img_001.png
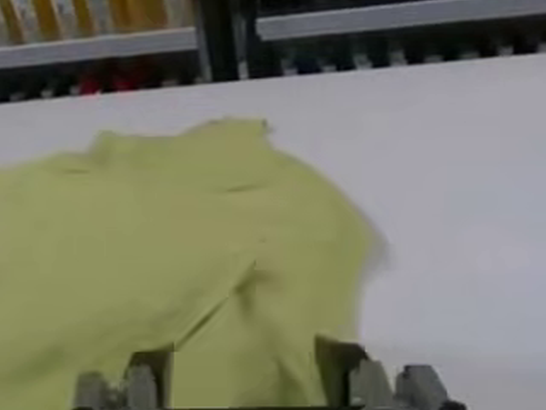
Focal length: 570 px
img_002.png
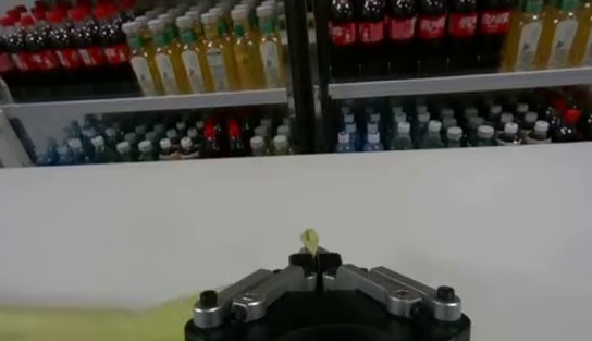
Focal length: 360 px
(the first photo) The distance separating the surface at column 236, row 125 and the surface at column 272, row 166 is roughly 80 millimetres.
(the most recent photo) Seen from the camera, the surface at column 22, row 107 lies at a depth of 1068 millimetres.
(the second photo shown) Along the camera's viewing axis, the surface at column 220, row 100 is 989 millimetres out.
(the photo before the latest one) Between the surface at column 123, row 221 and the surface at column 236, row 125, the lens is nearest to the surface at column 123, row 221.
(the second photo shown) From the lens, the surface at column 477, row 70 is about 886 millimetres away.
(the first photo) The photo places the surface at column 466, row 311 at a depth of 291 millimetres.
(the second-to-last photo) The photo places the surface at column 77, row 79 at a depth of 1322 millimetres.
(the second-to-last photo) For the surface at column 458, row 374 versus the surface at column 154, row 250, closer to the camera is the surface at column 458, row 374.
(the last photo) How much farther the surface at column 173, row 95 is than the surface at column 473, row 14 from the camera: 185 millimetres.
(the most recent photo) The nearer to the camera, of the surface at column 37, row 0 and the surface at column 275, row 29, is the surface at column 275, row 29.
